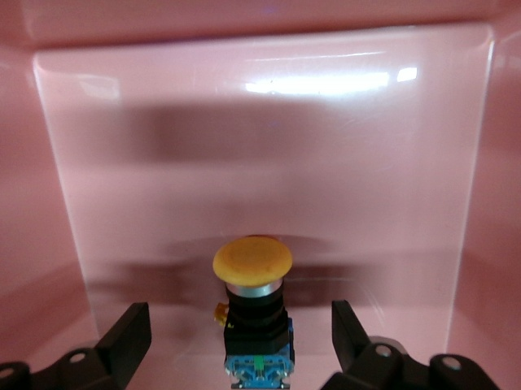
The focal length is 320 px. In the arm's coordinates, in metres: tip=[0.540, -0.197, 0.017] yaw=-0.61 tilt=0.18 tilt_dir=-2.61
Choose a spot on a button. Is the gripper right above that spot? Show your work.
Button: pixel (252, 281)
Where the gripper would land: (241, 310)
Gap right in the image: about 0.007 m
Gap up in the image: about 0.025 m
Image right, in the arm's axes = (cos(yaw), sin(yaw)) = (cos(-0.61), sin(-0.61)) = (0.820, -0.573)
Image up, in the arm's axes = (-sin(yaw), cos(yaw)) = (0.573, 0.820)
Move = gap right * image right + gap up * image up = 0.007 * (0.820, -0.573) + 0.025 * (0.573, 0.820) = (0.020, 0.016) m
New position = tip + move = (0.540, -0.197) + (0.020, 0.016) = (0.560, -0.181) m
Distance to move = sqrt(0.020^2 + 0.016^2) = 0.026 m
Lined up (within 0.02 m)? 0.026 >= 0.02, so no
